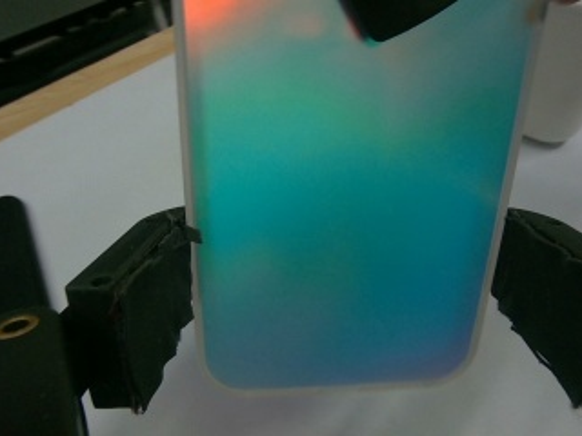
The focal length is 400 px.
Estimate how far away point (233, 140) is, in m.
0.086
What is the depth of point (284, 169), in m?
0.089
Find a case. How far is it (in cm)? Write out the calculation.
Position in the image: (351, 209)
Edge pixels: (186, 195), (508, 195)
Apparent size = 508 - 186 = 322 px
Actual size: about 7.4 cm
Distance from the camera = focal length * actual size / apparent size = 400 * 7.4 / 322 = 9.2 cm
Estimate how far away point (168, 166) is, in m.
0.289
